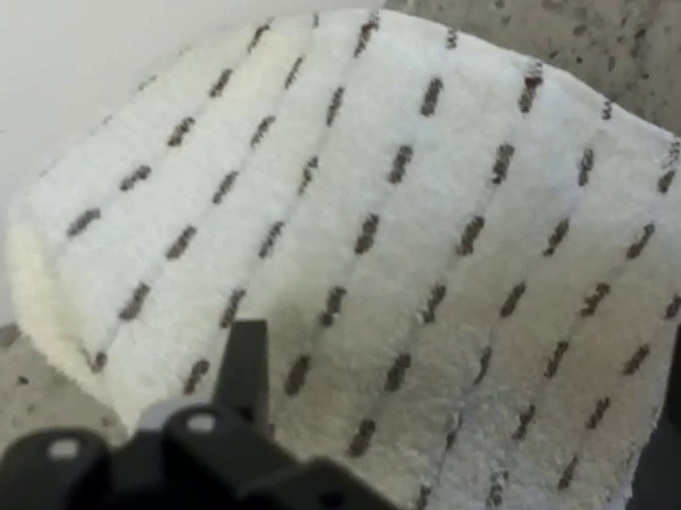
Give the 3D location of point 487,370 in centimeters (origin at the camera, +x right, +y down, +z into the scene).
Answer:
(3.7, 2.9, 19.7)

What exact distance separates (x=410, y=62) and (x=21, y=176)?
10.4 centimetres

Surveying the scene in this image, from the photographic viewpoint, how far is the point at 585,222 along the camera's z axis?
193mm

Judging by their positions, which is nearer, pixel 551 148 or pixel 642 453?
pixel 551 148

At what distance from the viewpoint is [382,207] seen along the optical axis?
18.3 cm

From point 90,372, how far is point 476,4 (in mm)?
131

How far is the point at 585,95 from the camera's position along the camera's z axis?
0.625 ft

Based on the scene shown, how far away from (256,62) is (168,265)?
0.177ft

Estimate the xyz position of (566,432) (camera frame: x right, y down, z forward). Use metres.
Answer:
(0.060, 0.048, 0.209)

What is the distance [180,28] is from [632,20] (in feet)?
0.379

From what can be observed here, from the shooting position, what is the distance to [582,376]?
0.206m

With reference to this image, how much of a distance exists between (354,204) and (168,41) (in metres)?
0.066

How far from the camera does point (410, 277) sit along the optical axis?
18.6 cm

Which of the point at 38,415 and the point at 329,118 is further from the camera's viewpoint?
the point at 38,415

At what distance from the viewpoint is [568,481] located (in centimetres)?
21.3

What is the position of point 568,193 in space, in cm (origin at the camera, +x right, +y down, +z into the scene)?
(5.5, -1.5, 19.0)

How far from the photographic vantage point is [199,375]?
17.9cm

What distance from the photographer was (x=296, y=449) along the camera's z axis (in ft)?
0.615

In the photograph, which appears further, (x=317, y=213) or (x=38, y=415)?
(x=38, y=415)

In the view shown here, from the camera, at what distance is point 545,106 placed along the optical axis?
0.187m

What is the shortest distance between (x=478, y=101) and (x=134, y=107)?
8.4 centimetres
